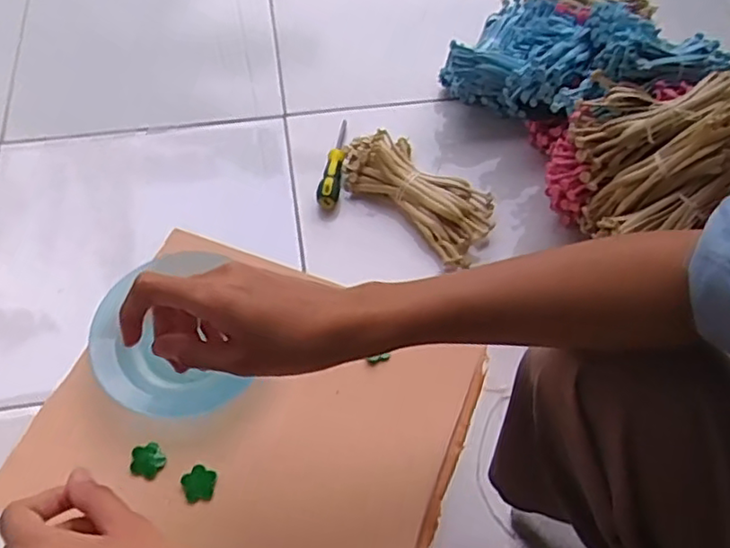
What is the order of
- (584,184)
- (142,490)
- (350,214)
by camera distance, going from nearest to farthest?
(142,490) → (584,184) → (350,214)

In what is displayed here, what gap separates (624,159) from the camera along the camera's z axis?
720 mm

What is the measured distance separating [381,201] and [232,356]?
0.518 m

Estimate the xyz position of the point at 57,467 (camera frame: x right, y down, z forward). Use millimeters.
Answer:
(-205, 129, 434)

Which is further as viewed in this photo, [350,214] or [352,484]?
[350,214]

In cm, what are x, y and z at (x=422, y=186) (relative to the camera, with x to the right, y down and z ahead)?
(7.3, -11.1, 81.4)

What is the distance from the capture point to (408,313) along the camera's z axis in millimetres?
350

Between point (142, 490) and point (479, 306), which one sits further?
point (142, 490)

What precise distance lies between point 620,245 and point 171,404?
0.312 m

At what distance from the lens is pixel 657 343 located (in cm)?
35.0

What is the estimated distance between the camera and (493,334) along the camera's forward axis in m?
0.358

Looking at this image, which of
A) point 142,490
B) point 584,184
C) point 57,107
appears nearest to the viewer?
point 142,490

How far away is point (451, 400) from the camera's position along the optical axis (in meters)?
0.462

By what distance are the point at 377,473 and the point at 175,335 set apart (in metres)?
0.181

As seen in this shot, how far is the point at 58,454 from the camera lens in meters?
0.437

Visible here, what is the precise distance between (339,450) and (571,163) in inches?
18.16

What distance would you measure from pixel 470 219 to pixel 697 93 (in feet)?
0.952

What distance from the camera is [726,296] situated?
1.028 feet

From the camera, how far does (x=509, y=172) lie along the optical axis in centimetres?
97.4

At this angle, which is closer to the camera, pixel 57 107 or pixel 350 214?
pixel 350 214

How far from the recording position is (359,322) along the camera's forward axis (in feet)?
1.141

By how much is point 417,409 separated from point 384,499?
0.067 m

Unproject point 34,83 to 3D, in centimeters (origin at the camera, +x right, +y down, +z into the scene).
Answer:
(-67.8, -39.2, 133.7)
